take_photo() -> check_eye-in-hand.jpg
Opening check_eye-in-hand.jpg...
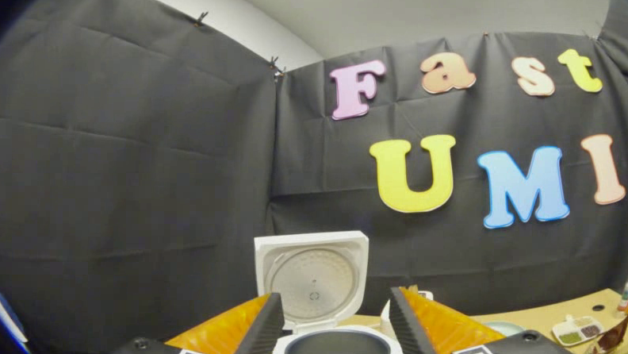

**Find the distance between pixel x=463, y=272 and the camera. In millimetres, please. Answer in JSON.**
{"value_mm": 771}

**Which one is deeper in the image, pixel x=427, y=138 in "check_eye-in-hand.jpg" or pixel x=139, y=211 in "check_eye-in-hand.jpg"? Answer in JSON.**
{"value": "pixel x=427, y=138 in \"check_eye-in-hand.jpg\""}

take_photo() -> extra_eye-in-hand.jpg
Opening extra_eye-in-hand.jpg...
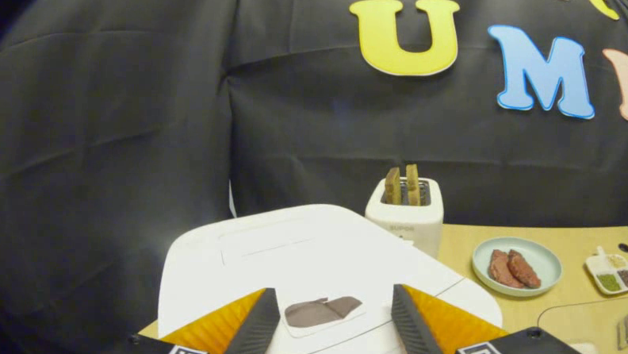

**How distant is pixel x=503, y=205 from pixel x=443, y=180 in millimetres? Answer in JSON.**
{"value_mm": 222}

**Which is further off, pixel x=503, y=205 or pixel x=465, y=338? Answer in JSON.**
{"value": "pixel x=503, y=205"}

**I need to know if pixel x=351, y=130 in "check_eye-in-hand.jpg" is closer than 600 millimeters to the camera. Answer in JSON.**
{"value": false}

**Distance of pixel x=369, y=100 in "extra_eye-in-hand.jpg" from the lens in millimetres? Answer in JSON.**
{"value_mm": 723}

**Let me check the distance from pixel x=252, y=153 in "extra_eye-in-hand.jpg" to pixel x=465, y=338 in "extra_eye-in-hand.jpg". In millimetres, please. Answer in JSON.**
{"value_mm": 953}

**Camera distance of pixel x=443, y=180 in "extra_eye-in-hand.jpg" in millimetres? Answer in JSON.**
{"value_mm": 684}

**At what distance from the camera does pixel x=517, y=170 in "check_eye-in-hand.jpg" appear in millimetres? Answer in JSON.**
{"value_mm": 729}

